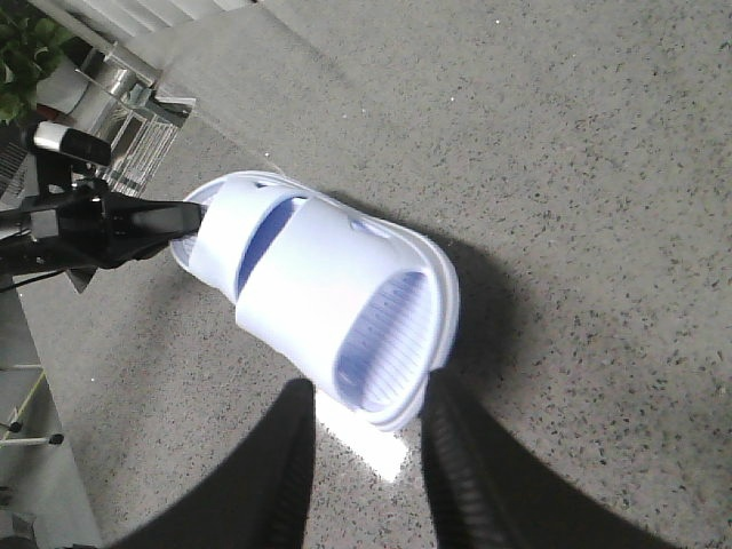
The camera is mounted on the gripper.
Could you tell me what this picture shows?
White slipper-like footwear lies on a speckled grey surface, with a black mechanical device reaching in from the left and some green leaves in the top left corner.
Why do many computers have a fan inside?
The fan moves air through the computer to keep its parts from overheating.
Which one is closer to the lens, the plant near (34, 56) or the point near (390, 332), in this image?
Closer: the point near (390, 332)
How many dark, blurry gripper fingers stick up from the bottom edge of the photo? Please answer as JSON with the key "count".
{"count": 2}
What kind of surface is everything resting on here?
It is a grey surface with dark speckles.
